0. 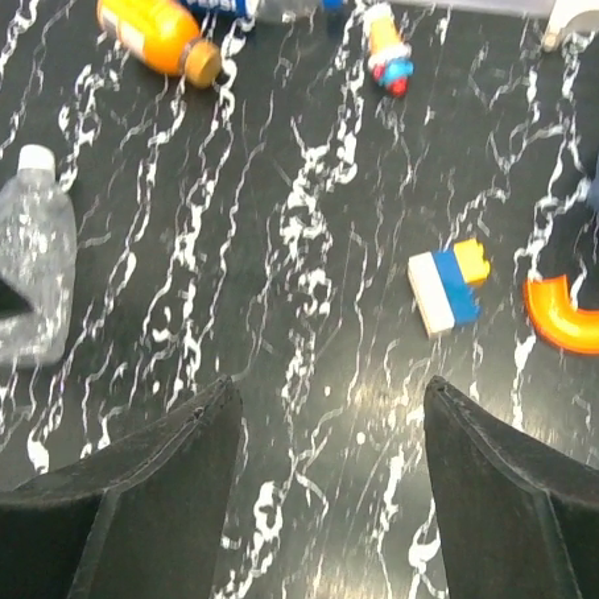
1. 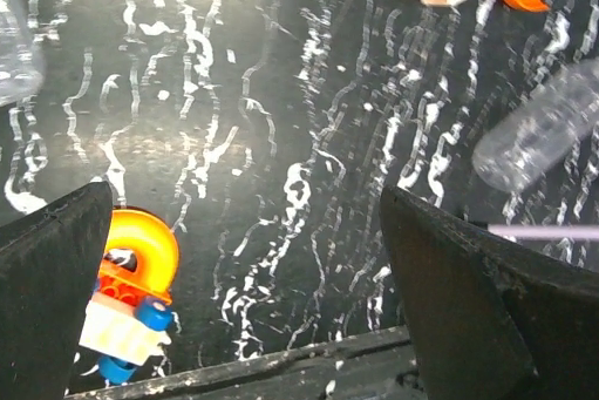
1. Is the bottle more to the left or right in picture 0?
Left
